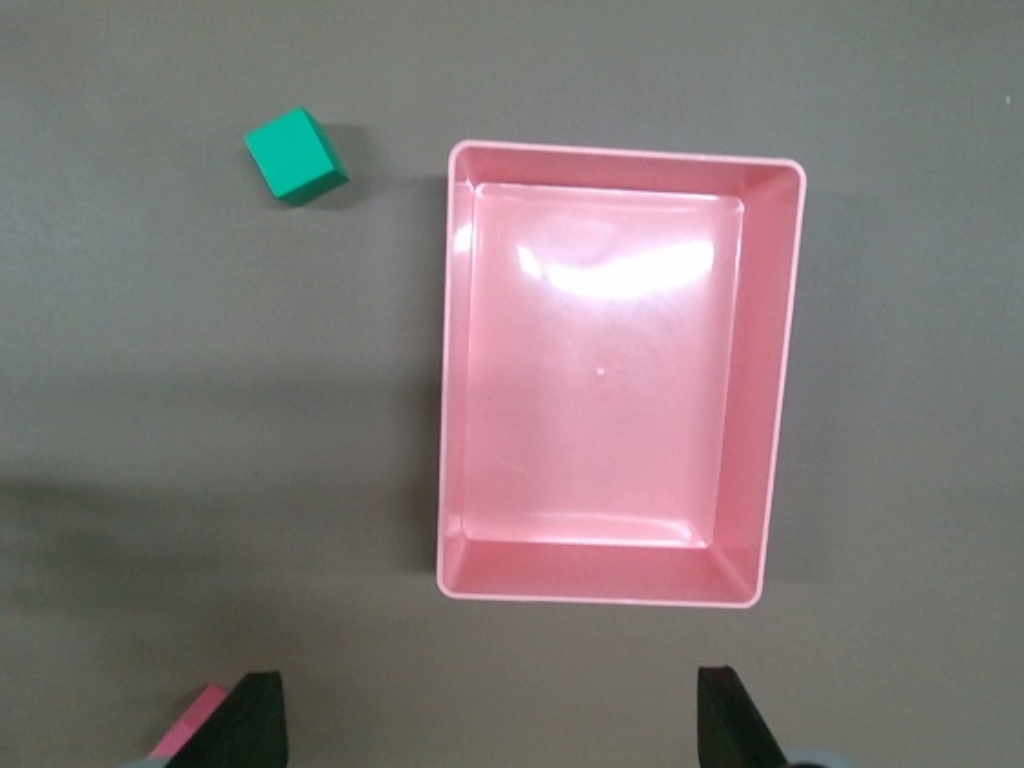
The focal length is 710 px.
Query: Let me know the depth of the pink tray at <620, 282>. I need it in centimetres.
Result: About 57.6 centimetres
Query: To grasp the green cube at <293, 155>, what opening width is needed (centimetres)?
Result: About 5.2 centimetres
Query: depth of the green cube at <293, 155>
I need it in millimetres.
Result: About 505 millimetres
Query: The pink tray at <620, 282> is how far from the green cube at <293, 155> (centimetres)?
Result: About 26.6 centimetres
